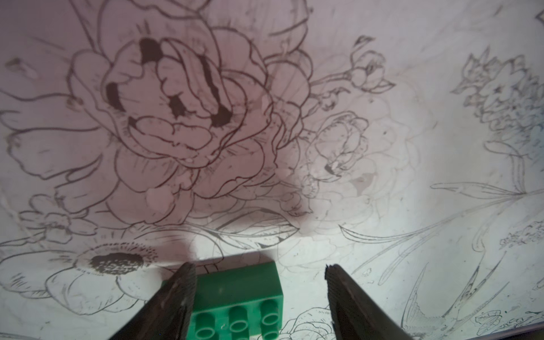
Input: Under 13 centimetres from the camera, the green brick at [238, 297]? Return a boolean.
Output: True
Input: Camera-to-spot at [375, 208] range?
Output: 10.9 centimetres.
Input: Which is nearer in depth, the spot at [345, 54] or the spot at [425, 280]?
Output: The spot at [345, 54].
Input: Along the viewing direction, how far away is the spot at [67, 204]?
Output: 7.8 centimetres.
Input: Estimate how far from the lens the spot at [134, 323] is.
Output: 6.0 centimetres.
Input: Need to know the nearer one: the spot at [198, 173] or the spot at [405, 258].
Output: The spot at [198, 173].
